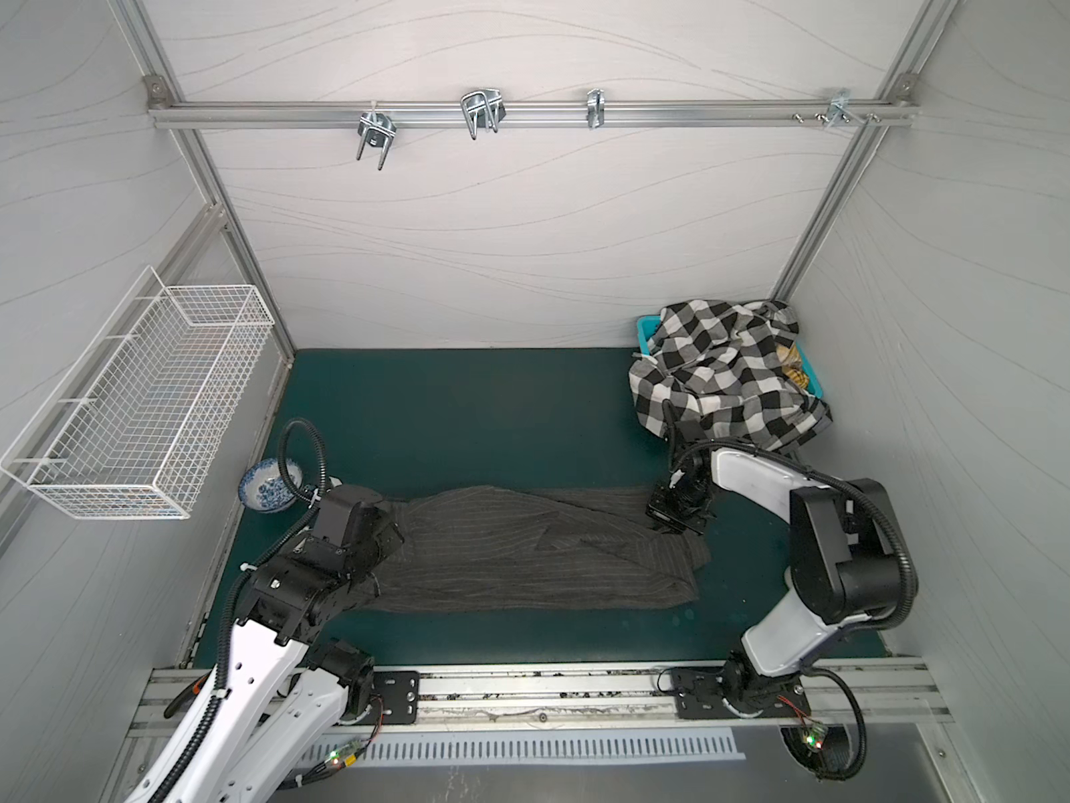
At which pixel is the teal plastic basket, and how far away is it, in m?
(647, 327), 1.168 m
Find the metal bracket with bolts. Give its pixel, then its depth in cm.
(836, 109), 79.1 cm
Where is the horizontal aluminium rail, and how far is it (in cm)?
(162, 113), 79.2 cm
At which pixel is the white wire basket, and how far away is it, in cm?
(129, 434), 68.7 cm
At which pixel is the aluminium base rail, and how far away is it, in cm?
(550, 698), 76.3 cm
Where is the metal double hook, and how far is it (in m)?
(483, 110), 0.791 m
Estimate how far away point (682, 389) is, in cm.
105.1
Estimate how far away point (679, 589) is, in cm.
83.8
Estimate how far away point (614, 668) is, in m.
0.79
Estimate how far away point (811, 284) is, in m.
1.08
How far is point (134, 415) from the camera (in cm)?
70.5
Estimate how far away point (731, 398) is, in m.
1.01
